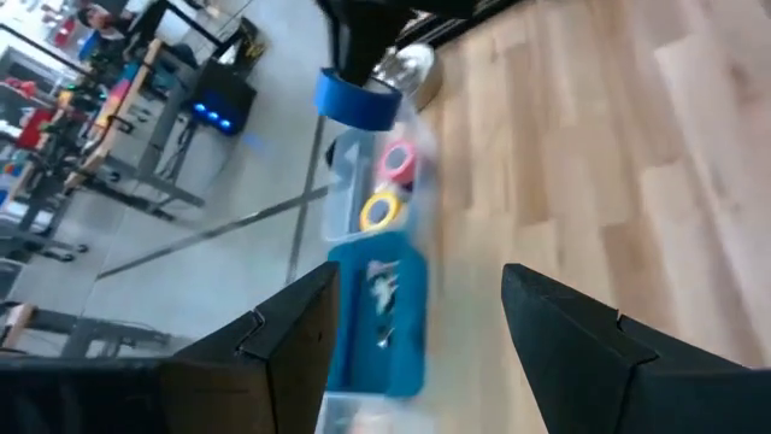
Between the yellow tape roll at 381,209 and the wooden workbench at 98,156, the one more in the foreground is the yellow tape roll.
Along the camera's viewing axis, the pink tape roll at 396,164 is 54.0 cm out.
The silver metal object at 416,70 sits 63.2 cm from the camera.
